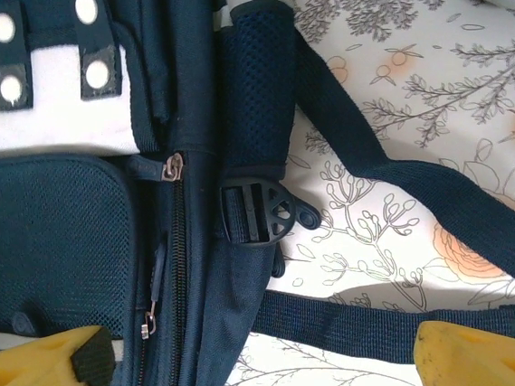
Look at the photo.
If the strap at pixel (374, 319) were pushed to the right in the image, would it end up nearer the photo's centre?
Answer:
no
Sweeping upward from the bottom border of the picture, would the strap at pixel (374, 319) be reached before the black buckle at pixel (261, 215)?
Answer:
yes
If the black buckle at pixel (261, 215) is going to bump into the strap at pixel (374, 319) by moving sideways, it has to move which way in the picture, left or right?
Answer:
right
